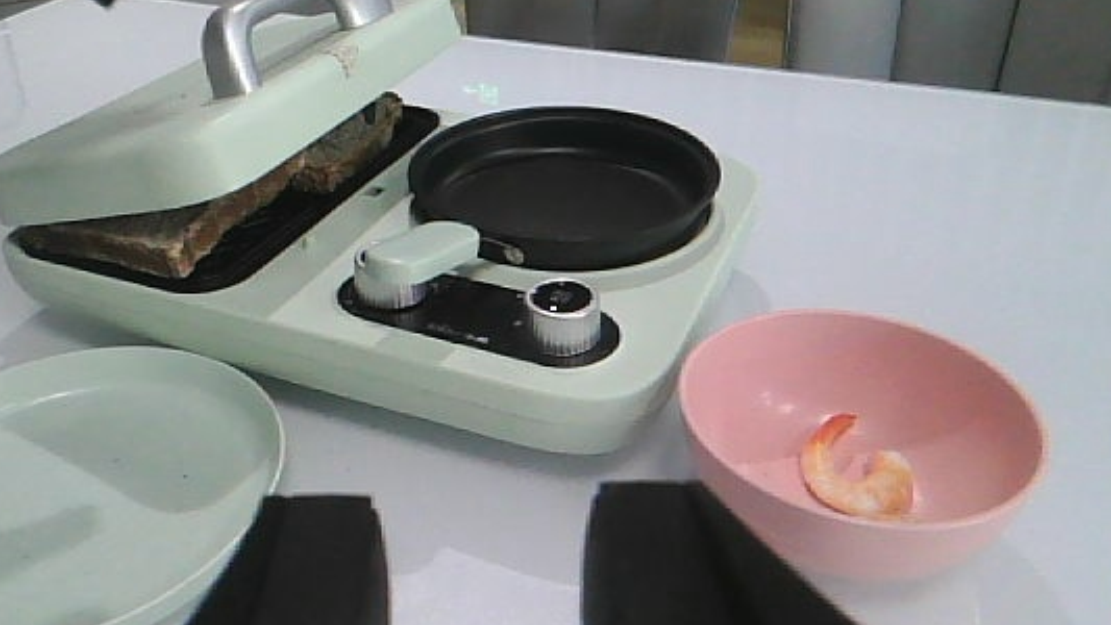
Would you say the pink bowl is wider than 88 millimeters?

yes

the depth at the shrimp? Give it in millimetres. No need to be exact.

approximately 417 millimeters

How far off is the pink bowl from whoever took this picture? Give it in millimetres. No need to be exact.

approximately 451 millimeters

